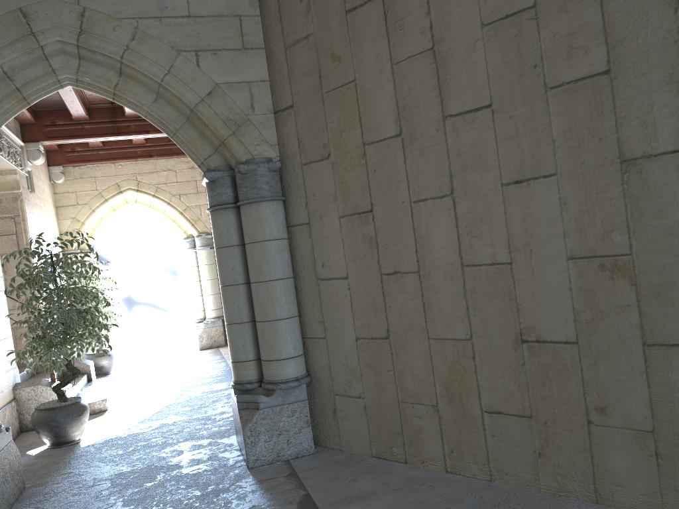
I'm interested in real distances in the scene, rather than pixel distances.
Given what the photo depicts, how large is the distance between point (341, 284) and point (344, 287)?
2 centimetres

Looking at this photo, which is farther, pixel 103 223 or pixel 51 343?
pixel 103 223

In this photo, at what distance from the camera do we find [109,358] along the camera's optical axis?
25.2 ft

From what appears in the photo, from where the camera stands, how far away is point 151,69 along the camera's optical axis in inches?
127

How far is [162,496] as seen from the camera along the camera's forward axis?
10.3ft

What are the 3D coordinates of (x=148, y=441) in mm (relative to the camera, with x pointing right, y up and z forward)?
(-1380, -1154, 4236)

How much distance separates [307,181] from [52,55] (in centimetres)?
154

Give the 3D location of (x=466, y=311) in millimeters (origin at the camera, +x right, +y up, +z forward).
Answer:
(591, -136, 2735)

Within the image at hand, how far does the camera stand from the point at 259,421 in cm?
338

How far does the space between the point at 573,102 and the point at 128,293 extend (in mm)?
9450

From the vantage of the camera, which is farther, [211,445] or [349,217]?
[211,445]

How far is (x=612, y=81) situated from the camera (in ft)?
7.09

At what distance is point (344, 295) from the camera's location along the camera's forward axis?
3294 mm

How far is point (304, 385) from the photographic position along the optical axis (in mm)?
3457

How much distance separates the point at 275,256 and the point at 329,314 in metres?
0.46

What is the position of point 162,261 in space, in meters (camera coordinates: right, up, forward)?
(-3.19, 0.37, 10.61)

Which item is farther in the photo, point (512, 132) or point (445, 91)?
point (445, 91)

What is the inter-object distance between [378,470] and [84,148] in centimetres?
716

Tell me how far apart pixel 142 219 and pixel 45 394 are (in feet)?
19.3

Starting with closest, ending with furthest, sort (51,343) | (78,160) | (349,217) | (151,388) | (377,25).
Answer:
(377,25), (349,217), (51,343), (151,388), (78,160)

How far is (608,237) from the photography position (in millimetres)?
2242

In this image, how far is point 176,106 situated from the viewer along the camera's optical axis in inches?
133

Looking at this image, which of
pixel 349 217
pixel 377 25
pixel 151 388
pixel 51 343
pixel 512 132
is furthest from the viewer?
pixel 151 388
